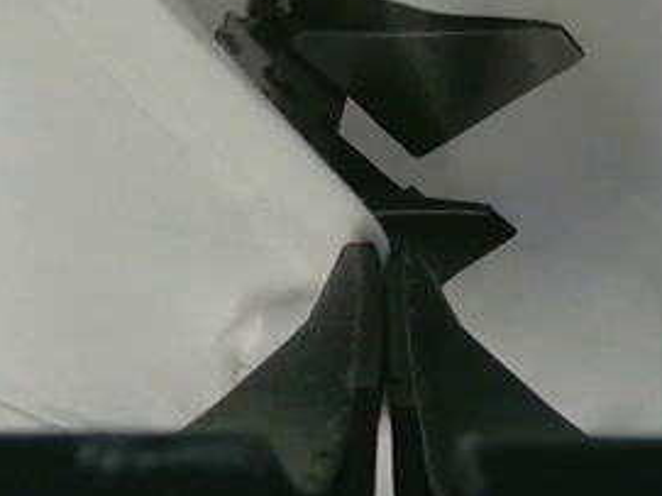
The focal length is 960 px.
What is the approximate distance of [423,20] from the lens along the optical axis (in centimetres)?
15.3

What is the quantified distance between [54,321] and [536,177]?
123 millimetres

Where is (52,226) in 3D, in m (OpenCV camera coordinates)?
(-0.061, -0.005, 0.214)

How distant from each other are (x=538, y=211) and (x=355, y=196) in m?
0.03

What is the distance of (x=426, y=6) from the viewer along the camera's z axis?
0.15 meters

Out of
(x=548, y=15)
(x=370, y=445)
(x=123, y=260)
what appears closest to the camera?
(x=370, y=445)

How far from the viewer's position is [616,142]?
0.478 feet

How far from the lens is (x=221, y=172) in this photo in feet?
0.59

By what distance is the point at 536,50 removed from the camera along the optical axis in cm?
14.6

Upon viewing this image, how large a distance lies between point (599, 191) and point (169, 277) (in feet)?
0.30

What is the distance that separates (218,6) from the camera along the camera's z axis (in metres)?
0.17

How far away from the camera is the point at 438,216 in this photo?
163 mm

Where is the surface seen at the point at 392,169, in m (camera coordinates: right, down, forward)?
(0.011, -0.014, 0.166)

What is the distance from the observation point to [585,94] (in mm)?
145

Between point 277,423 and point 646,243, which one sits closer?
point 277,423

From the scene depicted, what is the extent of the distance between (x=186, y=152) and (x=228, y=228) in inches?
0.65

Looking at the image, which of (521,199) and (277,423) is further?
(521,199)

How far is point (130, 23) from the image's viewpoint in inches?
7.04

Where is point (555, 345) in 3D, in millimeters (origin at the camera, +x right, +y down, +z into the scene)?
(39, 17, 164)

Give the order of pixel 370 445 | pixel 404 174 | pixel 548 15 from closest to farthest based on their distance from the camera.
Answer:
pixel 370 445 < pixel 548 15 < pixel 404 174

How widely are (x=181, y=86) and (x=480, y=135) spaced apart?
0.06m

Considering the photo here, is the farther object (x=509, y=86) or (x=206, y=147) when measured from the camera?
(x=206, y=147)

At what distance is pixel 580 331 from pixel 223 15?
0.08 metres
